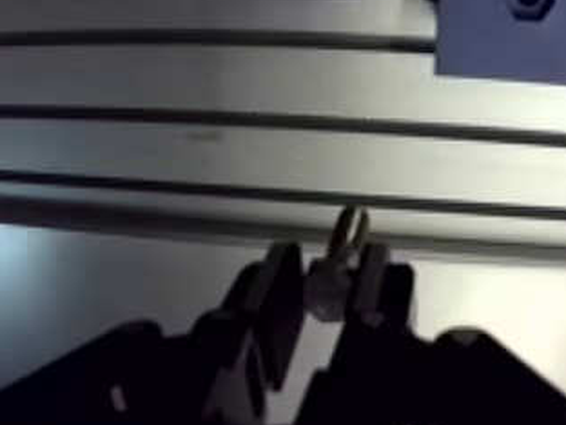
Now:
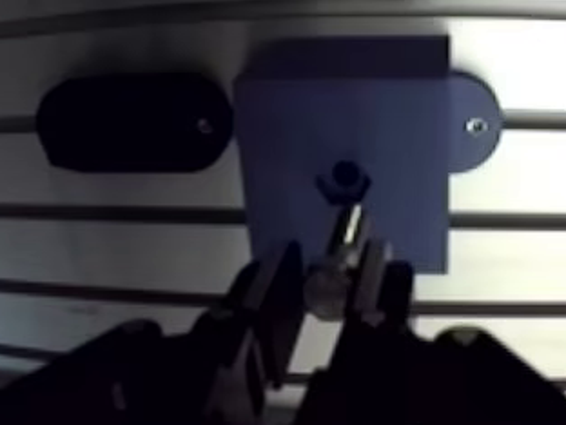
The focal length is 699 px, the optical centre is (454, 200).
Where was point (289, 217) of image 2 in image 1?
[476, 27]
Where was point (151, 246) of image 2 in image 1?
[291, 70]
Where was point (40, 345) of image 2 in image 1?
[151, 175]
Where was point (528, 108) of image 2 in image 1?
out of view
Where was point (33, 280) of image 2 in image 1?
[156, 107]
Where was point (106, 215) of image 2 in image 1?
[247, 40]
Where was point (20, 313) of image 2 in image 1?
[135, 141]
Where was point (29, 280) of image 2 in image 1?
[152, 107]
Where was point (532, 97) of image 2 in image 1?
out of view
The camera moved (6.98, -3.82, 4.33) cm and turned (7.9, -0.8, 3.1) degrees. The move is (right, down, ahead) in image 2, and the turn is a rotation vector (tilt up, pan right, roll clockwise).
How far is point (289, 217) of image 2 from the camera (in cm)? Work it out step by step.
Same point in image 1: (476, 27)
Lens distortion: small
With the camera's turn undone = (476, 27) rotated by (-7.9, 0.8, -3.1) degrees = (479, 125)
Disparity in x = 479 - 289 = 190 px
Pixels from centre = 479 - 454 = 25 px
Depth = (focal length * move right - pixels from centre * move ahead) / disparity = (699 * 6.98 - 25 * 4.33) / 190 = (4879.02 - 108.25) / 190 = 4770.77 / 190 = 25.1 cm
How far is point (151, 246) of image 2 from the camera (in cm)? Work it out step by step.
Same point in image 1: (291, 70)
Lens distortion: too large to triangulate
Depth: about 33.5 cm
